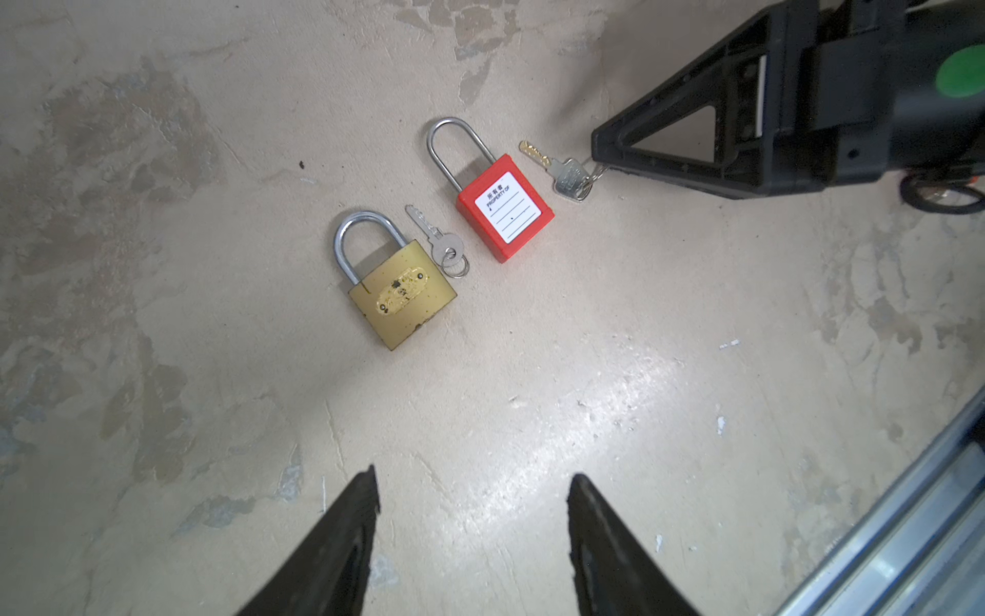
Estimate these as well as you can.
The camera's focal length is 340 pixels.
Prompt: Along the horizontal axis, is the end effector right of the brass padlock at [401, 298]?
Response: Yes

Prompt: the move from the silver key at [436, 240] to the brass padlock at [401, 298] in camera left/right, up/down, forward/back?
Response: Left 1.7 cm, down 3.3 cm, back 2.1 cm

